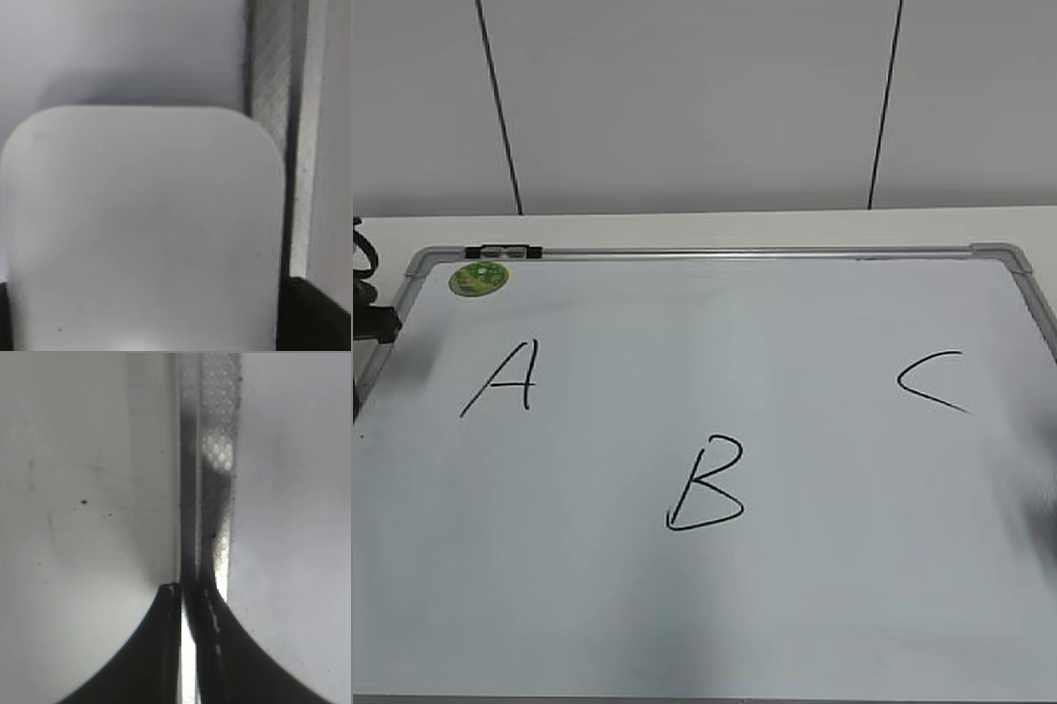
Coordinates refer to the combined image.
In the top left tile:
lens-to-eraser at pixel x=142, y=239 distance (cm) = 10.1
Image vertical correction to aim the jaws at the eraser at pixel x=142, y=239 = up
